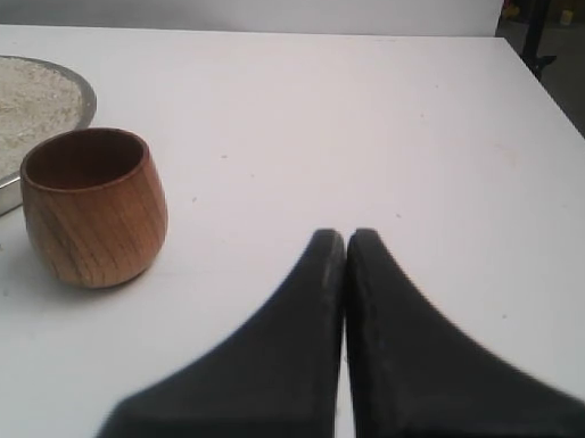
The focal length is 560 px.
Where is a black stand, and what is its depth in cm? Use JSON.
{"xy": [534, 25], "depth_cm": 76.4}
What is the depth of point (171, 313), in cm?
32.7
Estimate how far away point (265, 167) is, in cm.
45.4
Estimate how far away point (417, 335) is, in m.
0.076
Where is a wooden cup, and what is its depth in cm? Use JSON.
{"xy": [96, 219], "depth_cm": 30.1}
